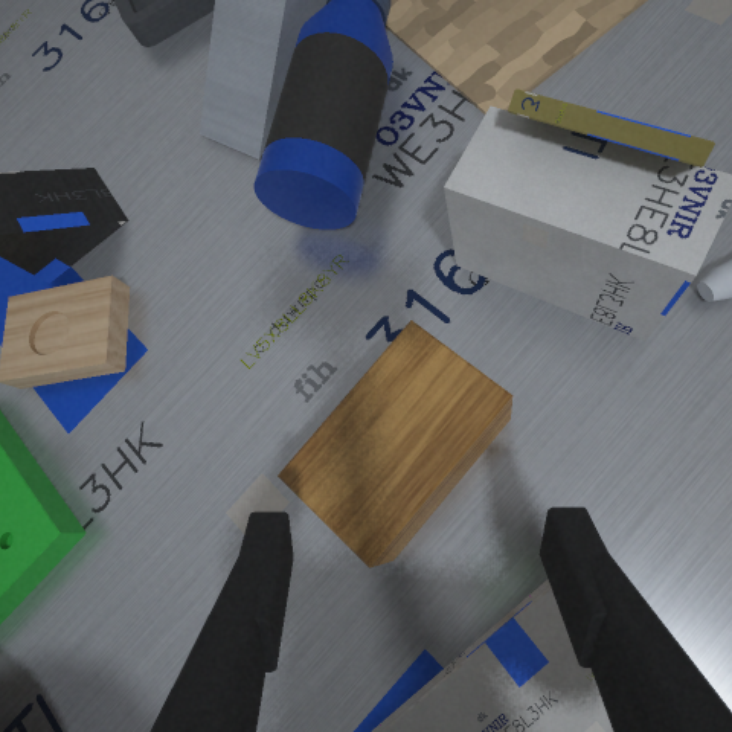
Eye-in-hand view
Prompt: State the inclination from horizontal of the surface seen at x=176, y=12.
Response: 90°

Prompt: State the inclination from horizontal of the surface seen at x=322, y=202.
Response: 90°

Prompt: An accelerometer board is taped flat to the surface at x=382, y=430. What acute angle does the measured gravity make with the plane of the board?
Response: 90°

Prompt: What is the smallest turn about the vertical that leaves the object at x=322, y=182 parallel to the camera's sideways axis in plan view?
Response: 77°

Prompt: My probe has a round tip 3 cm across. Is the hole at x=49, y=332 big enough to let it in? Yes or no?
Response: No

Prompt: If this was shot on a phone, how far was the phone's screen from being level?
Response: 21°

